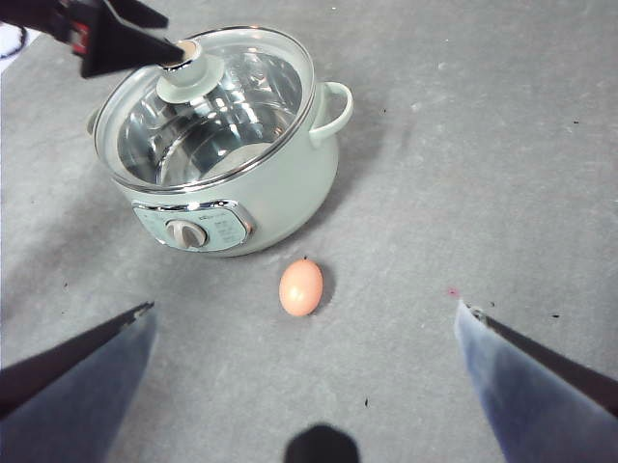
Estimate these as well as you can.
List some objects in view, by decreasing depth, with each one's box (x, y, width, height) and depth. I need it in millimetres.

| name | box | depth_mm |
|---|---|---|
| clear glass lid | [95, 27, 220, 165] | 494 |
| orange egg | [279, 259, 44, 57] | 415 |

